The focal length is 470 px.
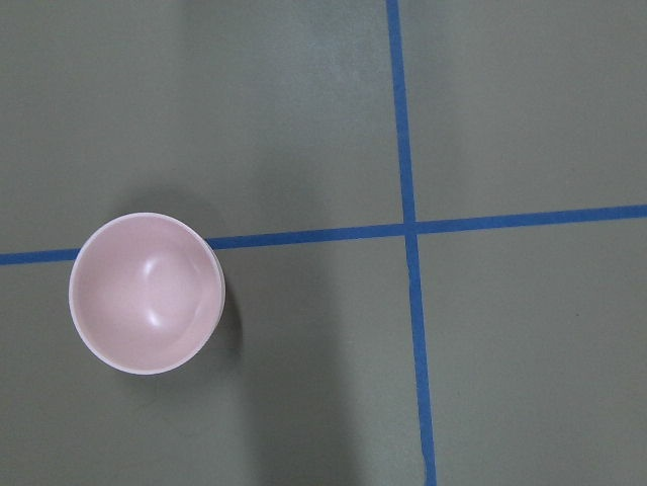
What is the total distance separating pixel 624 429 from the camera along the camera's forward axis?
1.210 feet

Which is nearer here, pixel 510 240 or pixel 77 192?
pixel 510 240

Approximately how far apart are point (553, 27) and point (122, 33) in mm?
376

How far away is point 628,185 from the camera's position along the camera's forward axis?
376mm

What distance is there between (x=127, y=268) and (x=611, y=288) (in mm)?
398

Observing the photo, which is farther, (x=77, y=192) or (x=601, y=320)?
(x=77, y=192)

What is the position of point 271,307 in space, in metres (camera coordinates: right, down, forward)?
(-0.045, 0.057, 0.401)

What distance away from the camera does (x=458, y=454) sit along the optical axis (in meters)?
0.380

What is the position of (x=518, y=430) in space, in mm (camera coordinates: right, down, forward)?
(157, 153, 377)

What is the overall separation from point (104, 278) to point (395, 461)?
0.282 m

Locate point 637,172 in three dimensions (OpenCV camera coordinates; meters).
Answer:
(0.254, -0.056, 0.376)

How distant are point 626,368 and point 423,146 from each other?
0.241m

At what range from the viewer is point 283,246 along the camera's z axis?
40.2cm

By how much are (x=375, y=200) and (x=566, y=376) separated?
8.24 inches

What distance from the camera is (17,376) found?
1.380 ft

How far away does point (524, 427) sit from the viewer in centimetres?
37.6

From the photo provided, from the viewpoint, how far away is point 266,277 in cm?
40.3

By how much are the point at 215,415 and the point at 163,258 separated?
0.469 ft

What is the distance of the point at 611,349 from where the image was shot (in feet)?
1.222

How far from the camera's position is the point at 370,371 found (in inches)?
15.36
